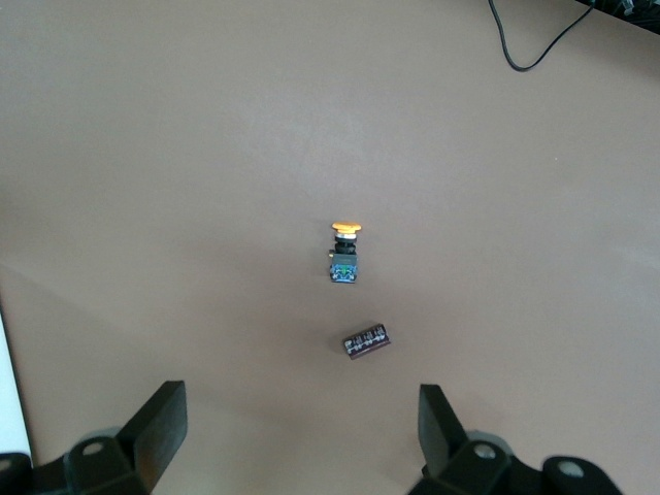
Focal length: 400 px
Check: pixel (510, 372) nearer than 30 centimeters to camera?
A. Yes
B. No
B. No
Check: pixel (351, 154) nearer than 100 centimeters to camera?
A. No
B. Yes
B. Yes
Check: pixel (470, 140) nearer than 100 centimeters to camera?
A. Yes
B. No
A. Yes
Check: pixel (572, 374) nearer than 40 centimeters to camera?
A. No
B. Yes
A. No
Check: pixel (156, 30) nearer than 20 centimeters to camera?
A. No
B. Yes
A. No
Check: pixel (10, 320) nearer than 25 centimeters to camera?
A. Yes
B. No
B. No
